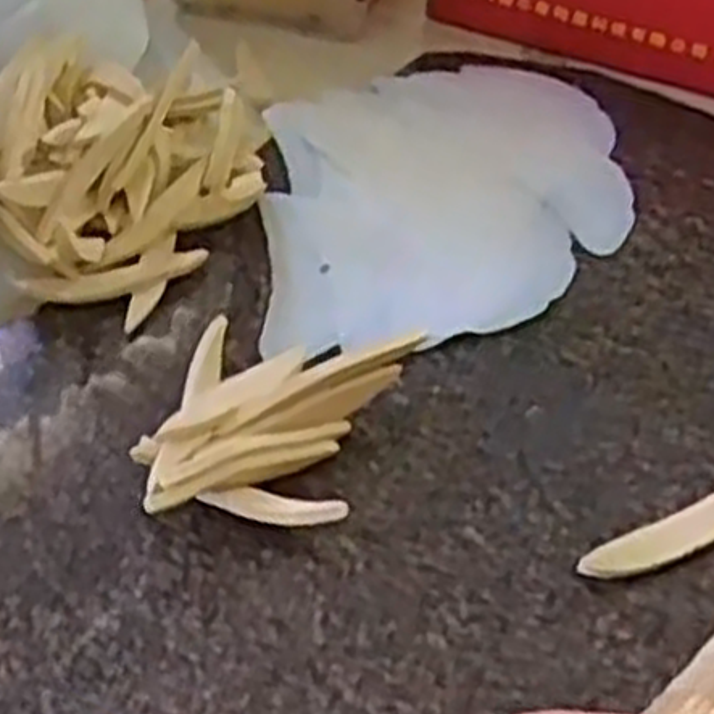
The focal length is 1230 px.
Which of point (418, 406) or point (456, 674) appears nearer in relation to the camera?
point (456, 674)

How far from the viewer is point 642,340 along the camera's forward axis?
0.461 metres

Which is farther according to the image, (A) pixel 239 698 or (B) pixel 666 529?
(B) pixel 666 529

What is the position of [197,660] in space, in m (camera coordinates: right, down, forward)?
(-0.045, 0.085, 0.355)

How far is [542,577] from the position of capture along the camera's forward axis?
382 millimetres

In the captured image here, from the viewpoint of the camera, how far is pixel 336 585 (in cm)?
37.7

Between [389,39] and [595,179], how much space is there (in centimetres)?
16.3

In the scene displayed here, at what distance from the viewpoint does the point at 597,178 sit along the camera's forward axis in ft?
1.739

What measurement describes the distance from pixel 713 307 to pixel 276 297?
0.162m

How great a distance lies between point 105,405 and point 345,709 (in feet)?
0.439

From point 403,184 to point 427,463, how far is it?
15.0 centimetres

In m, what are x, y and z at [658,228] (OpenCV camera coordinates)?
(0.120, -0.053, 0.512)

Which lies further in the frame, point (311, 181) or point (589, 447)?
point (311, 181)

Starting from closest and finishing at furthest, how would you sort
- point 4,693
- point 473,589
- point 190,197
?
point 4,693 → point 473,589 → point 190,197

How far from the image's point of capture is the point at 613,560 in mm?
384

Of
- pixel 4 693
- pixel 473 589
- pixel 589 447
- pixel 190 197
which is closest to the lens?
pixel 4 693

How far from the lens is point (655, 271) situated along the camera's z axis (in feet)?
1.598

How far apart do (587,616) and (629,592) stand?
0.016 meters

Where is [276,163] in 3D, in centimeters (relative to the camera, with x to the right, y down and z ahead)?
(-3.4, -8.3, 52.6)

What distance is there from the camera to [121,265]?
18.20 inches

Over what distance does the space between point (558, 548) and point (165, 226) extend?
19.3 centimetres

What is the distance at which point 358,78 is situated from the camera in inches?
23.52

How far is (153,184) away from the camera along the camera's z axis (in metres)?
0.476
